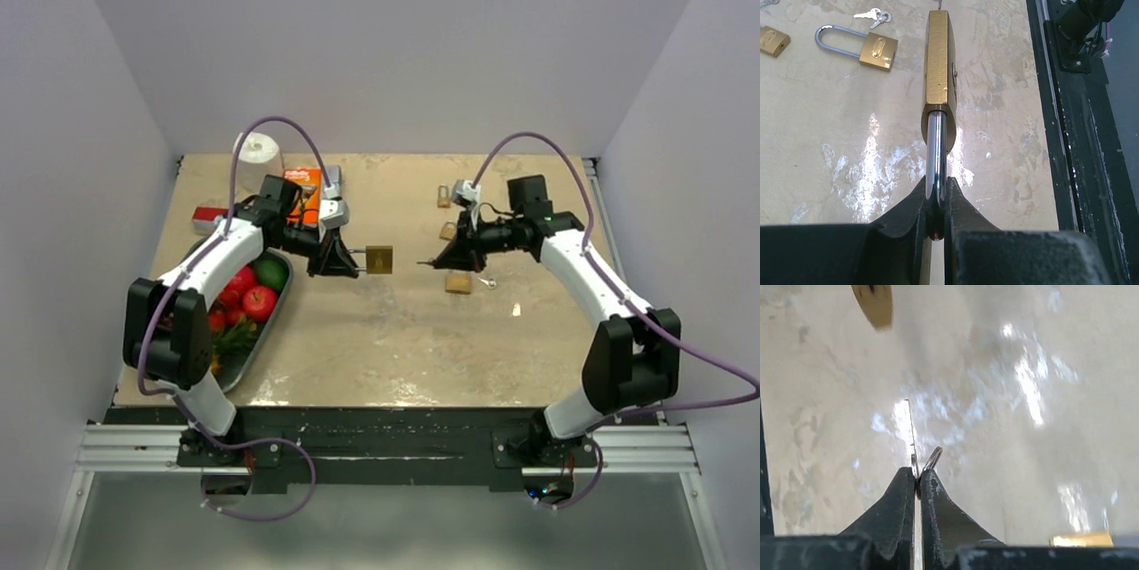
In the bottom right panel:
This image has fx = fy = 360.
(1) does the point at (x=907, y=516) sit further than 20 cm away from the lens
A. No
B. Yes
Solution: A. No
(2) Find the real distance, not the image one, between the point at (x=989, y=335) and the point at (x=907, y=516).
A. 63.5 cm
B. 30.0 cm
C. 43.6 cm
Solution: B. 30.0 cm
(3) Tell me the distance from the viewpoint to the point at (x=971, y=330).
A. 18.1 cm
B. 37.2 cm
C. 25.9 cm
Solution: B. 37.2 cm
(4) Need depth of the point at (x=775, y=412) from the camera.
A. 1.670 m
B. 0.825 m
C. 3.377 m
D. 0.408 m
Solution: D. 0.408 m
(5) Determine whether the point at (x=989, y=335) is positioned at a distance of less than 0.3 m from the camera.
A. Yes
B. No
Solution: B. No
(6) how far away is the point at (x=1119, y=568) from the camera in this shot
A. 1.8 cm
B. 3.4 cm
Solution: B. 3.4 cm
